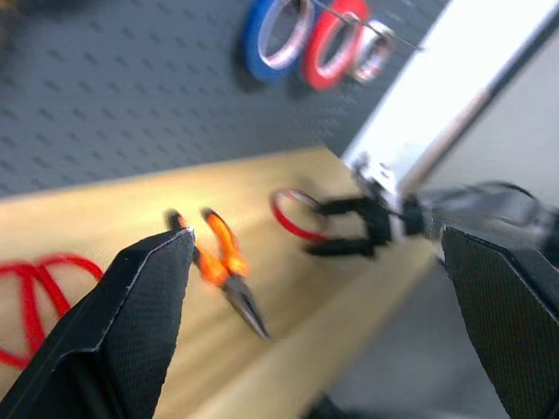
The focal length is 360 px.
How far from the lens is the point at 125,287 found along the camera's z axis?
69 millimetres

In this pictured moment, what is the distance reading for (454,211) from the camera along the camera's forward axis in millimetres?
364

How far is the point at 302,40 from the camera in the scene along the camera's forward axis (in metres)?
0.408

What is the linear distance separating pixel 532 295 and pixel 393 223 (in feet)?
1.136

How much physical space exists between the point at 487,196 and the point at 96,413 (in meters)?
0.375

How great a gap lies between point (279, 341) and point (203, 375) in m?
0.081

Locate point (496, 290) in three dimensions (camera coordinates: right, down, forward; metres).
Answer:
(0.047, 0.018, 0.077)

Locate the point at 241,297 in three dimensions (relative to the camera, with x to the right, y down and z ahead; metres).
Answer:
(-0.036, 0.084, 0.345)

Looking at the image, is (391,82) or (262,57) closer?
(262,57)

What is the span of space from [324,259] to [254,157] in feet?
0.642

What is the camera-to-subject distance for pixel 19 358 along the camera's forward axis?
0.238 metres

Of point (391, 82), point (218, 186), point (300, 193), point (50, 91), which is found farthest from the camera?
point (391, 82)

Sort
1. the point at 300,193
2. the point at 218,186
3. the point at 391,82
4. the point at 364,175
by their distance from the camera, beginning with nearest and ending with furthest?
the point at 364,175 → the point at 218,186 → the point at 300,193 → the point at 391,82

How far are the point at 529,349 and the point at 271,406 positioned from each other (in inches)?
10.59

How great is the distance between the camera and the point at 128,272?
2.87 inches

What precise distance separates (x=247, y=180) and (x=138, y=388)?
0.443 metres

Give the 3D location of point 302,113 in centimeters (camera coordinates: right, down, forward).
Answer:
(3.6, -14.9, 56.0)

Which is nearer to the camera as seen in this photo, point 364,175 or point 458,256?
point 458,256

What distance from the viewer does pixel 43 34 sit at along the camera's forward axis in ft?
0.777

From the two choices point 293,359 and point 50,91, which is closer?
point 50,91

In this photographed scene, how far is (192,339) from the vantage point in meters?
0.305

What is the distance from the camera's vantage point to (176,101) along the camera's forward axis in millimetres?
360

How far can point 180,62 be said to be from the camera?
32.9 cm
